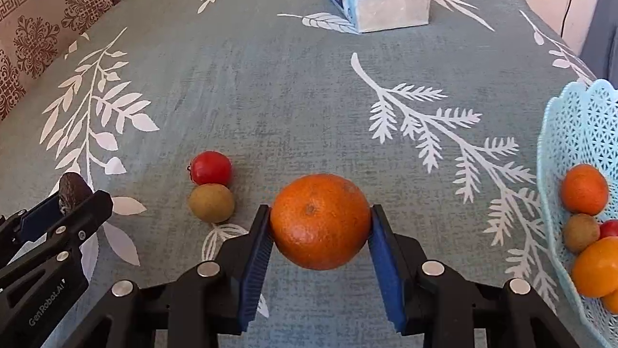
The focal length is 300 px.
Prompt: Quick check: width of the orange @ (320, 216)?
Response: 3.8 cm

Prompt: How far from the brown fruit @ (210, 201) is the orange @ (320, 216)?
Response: 8.9 cm

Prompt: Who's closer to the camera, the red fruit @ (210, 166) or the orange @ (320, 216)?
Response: the orange

